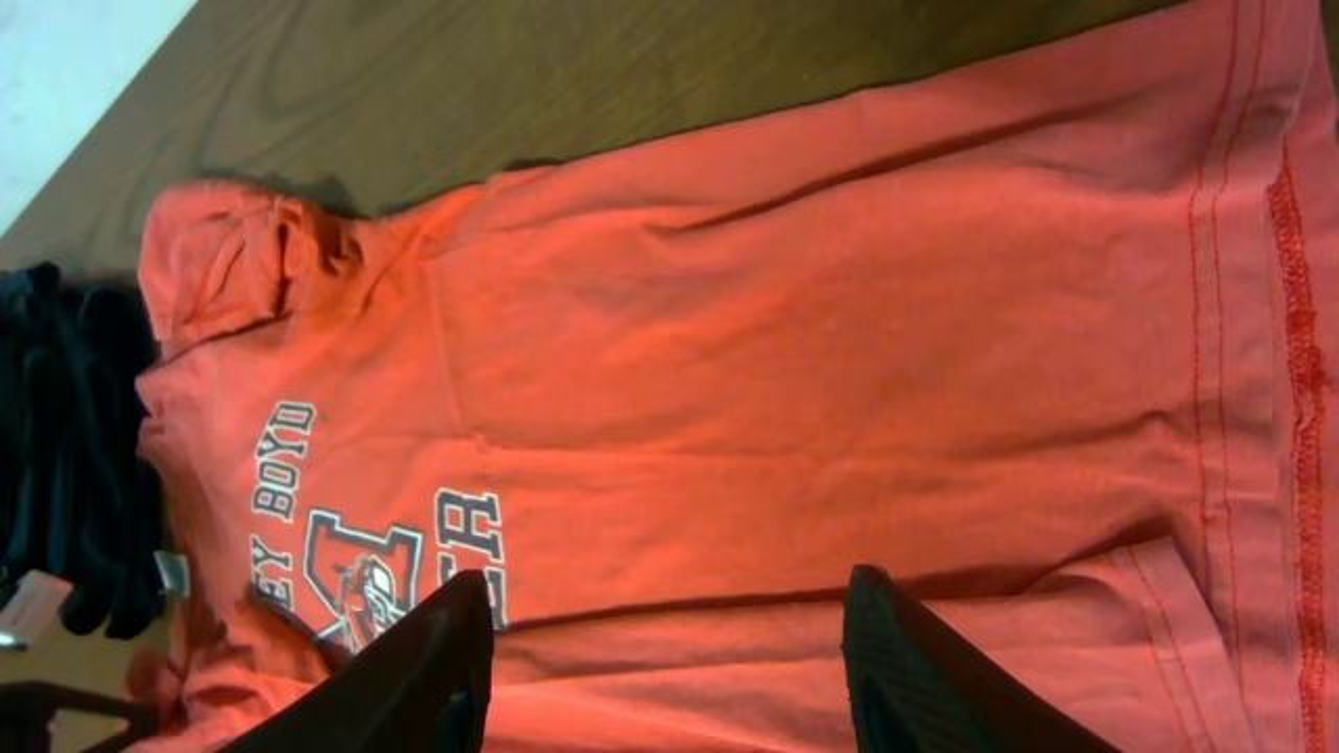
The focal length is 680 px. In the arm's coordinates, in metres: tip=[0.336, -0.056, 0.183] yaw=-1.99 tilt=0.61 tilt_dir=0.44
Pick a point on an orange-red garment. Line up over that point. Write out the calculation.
Orange-red garment: pixel (904, 327)
Going straight down, the gripper lands at: (895, 445)
Offset right in the image ≈ 0.002 m
Offset up in the image ≈ 0.046 m
Image right, in the arm's axes = (cos(yaw), sin(yaw)) = (cos(-1.99), sin(-1.99)) = (-0.407, -0.913)
Image up, in the arm's axes = (-sin(yaw), cos(yaw)) = (0.913, -0.407)
Move = offset right × image right + offset up × image up = 0.002 × (-0.407, -0.913) + 0.046 × (0.913, -0.407) = (0.041, -0.021) m
Target = tip + move = (0.336, -0.056) + (0.041, -0.021) = (0.377, -0.077) m
Length of the move = √(0.041² + (-0.021)²) = 0.046 m
Lined up to begin with (within 0.02 m)? 0.046 ≥ 0.02, so no
